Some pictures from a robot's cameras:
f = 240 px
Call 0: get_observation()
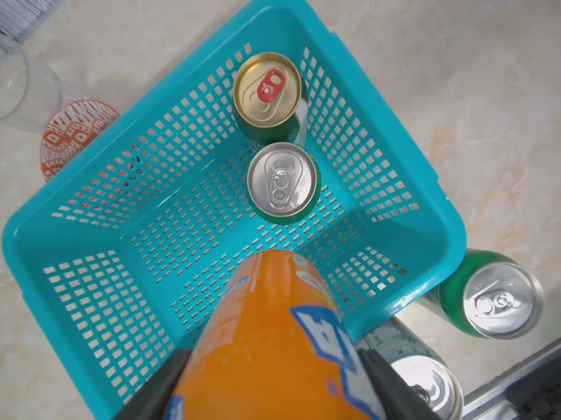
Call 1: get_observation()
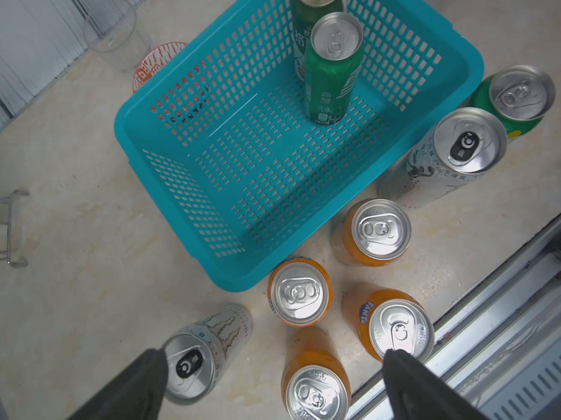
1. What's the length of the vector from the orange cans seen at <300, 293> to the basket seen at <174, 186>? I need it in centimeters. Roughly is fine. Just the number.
19
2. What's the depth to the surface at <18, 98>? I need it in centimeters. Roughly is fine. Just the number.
42
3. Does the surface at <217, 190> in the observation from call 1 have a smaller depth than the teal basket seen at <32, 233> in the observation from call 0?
nope
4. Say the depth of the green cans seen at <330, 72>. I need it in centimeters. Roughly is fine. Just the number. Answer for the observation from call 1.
26
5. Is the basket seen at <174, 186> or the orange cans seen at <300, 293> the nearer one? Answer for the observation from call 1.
orange cans
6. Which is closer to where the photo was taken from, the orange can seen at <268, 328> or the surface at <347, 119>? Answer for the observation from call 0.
orange can seen at <268, 328>
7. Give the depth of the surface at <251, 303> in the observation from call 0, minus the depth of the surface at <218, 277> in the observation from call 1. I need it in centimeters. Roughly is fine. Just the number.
-15
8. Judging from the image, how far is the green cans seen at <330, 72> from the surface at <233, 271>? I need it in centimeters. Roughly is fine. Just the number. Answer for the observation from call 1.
23
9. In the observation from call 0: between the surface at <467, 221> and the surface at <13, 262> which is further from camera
surface at <467, 221>
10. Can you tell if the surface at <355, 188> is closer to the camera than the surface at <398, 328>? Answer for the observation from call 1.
nope
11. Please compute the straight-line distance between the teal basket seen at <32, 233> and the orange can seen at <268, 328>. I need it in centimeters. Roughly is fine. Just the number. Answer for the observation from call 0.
28
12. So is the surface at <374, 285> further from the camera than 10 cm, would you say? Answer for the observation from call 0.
yep
